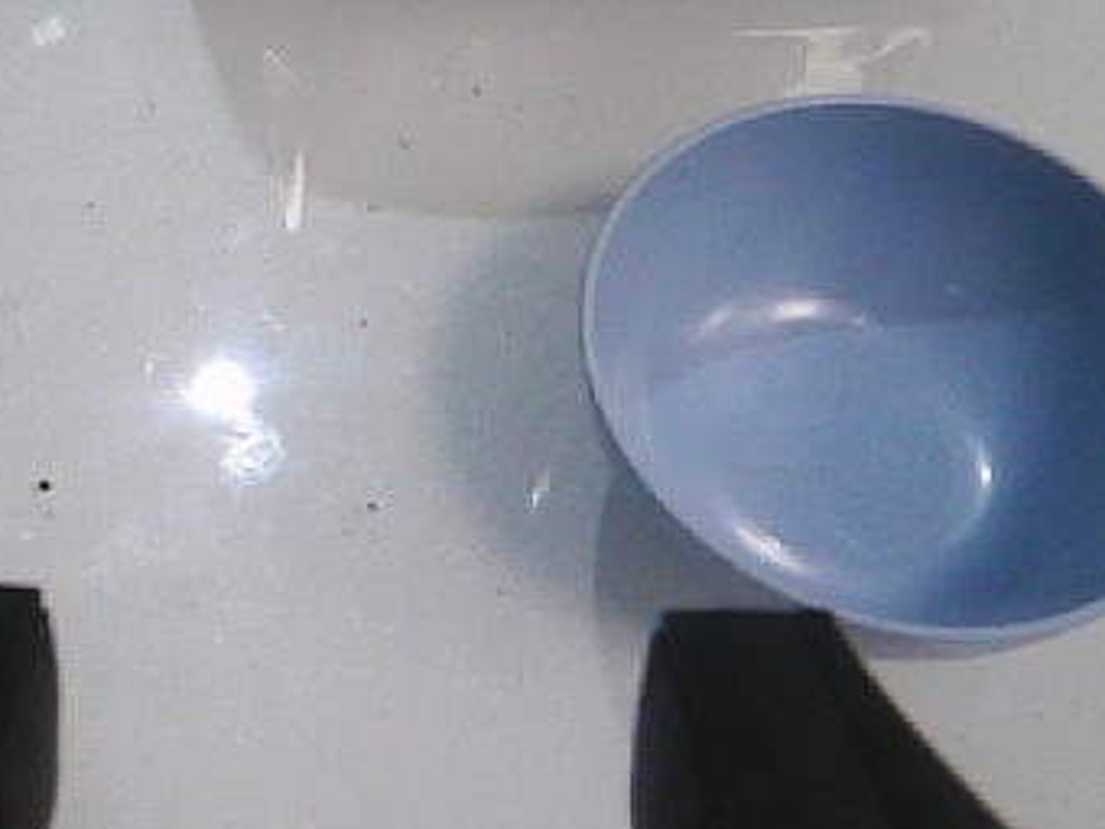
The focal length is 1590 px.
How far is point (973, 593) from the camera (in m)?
0.350
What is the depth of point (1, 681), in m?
0.102
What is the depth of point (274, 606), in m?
0.361
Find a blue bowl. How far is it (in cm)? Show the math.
Position in the image: (898, 362)
Opposite edges: (774, 586), (1035, 151)
Apparent size = sqrt((1035 - 774)**2 + (586 - 151)**2) = 507 px
Real size ~ 11.6 cm
Depth = focal length * real size / apparent size = 1590 * 11.6 / 507 = 36.4 cm
